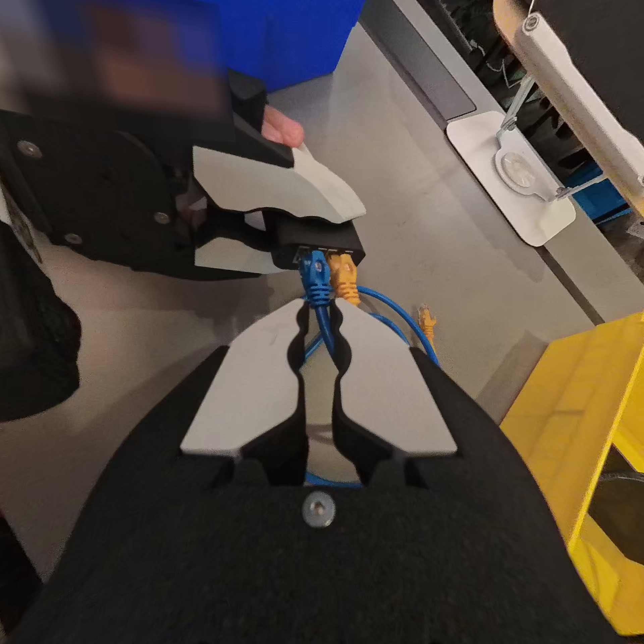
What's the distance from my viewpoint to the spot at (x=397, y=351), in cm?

That's 9.3 cm.

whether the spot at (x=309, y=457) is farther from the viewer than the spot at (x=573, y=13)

no

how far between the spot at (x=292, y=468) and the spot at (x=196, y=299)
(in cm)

Close to 15.6 cm.

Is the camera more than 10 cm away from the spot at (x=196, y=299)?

yes

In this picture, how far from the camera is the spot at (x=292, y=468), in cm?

It's roughly 20.8 cm from the lens.

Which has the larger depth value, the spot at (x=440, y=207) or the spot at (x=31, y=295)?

I think the spot at (x=440, y=207).

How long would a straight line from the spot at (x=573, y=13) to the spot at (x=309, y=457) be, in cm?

They're about 47.2 cm apart.

